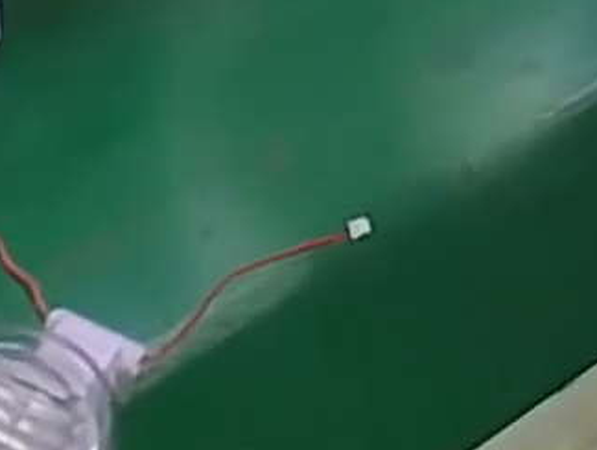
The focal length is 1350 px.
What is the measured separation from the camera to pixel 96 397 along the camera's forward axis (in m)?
0.354

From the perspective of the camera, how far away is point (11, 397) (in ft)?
1.146

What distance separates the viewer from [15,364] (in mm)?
352

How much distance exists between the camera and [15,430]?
343 mm
